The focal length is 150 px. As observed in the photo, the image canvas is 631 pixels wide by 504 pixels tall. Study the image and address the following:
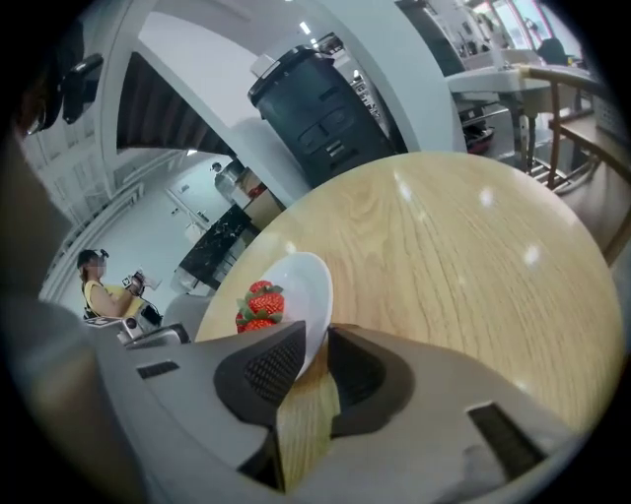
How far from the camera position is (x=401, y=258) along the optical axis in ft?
0.382

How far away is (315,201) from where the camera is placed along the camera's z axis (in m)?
0.326

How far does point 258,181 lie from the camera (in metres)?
1.342

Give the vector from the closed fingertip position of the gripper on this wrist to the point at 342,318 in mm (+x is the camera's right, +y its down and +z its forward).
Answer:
(29, 5, 6)

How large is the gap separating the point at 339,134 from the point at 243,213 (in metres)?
0.742

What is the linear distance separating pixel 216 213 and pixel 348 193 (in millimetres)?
3878

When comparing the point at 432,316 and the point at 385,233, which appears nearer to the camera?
the point at 432,316

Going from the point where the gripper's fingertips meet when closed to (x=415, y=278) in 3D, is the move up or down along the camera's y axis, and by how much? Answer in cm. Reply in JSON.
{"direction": "up", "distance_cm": 3.0}

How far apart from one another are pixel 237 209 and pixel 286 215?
2.017ft

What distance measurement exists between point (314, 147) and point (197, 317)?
3.687 feet

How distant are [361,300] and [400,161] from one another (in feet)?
0.809

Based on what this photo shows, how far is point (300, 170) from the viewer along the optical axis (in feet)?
3.843

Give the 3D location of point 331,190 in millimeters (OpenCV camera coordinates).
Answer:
(34, -124, 310)

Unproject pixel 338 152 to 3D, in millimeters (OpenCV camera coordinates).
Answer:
(136, -573, 798)

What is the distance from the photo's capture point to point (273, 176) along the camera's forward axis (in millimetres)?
873

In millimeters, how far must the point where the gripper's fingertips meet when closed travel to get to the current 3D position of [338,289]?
42

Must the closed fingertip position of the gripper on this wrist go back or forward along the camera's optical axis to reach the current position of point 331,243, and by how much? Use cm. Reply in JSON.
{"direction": "forward", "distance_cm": 8.2}

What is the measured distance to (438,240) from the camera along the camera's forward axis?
4.05 inches

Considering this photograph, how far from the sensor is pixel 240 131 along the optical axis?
726 millimetres

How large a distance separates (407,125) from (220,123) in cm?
98.0

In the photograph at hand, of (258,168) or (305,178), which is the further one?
(305,178)

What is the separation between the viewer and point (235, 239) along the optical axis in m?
0.765

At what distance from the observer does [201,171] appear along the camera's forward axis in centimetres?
295.3

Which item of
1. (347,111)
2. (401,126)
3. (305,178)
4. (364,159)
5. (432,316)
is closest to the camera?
(432,316)

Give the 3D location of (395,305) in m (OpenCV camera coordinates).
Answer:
(0.057, 0.042, 0.095)

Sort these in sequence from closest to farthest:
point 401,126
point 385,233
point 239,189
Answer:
point 385,233
point 401,126
point 239,189

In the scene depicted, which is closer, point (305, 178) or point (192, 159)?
point (305, 178)
